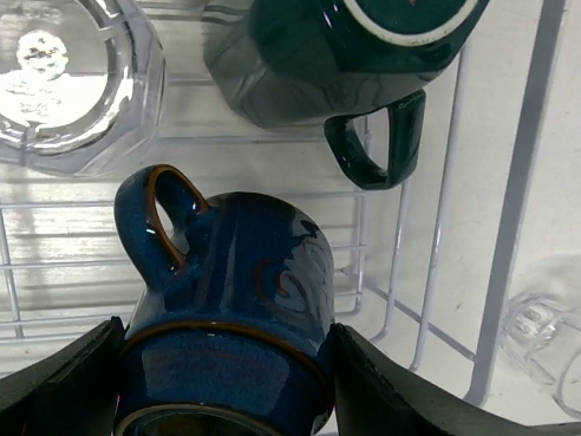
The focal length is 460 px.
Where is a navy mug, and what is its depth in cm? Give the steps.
Location: (227, 288)
Edge pixels: (126, 332), (328, 332)
Apparent span = 328 - 126 = 202 px
Physical span ~ 5.4 cm
Depth = focal length * physical span / apparent span = 460 * 5.4 / 202 = 12.3 cm
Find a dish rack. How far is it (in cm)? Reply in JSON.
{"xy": [539, 123], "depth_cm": 27.8}
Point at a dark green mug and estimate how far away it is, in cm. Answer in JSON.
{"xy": [344, 52], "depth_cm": 12.8}
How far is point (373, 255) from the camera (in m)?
0.29
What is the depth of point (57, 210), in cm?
25.3
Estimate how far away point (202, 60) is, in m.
0.24
